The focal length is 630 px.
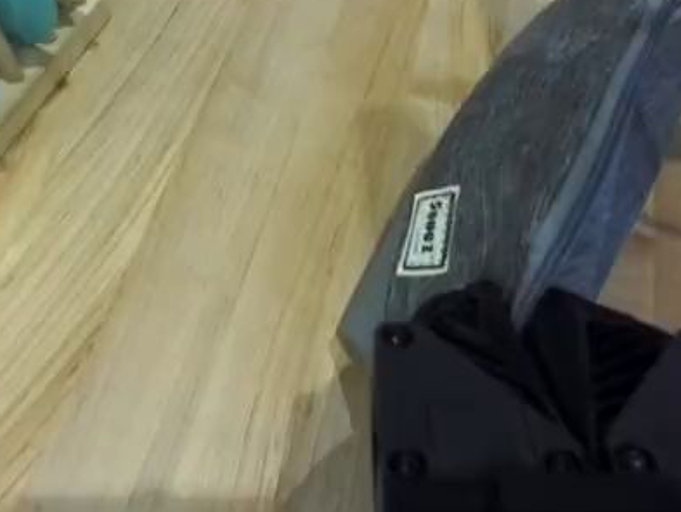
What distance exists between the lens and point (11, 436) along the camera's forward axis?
223 mm

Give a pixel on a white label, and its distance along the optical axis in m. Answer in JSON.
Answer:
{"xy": [428, 231], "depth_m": 0.218}

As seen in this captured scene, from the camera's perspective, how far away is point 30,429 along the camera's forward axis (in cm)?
22.5

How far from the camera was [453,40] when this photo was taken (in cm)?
34.4

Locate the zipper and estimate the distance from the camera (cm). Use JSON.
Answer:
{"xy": [598, 151], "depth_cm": 20.3}

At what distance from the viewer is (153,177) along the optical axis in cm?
27.6

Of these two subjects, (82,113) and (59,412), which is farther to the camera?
(82,113)

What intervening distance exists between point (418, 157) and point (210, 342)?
13.3 centimetres

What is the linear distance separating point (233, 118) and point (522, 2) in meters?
0.192

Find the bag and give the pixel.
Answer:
[538, 176]

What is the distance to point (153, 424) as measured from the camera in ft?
0.761

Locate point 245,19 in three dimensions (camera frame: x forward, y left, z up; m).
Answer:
(0.325, 0.049, 0.121)

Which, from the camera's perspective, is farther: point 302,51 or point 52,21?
point 302,51

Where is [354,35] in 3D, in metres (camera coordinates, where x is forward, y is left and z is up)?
(0.333, -0.008, 0.116)

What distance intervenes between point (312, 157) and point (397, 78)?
0.069 metres

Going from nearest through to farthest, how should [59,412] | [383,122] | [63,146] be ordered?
1. [59,412]
2. [63,146]
3. [383,122]

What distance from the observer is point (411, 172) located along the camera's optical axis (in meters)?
0.300

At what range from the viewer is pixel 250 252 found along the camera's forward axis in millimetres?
268

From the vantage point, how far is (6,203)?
260mm

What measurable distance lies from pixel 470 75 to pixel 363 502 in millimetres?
221
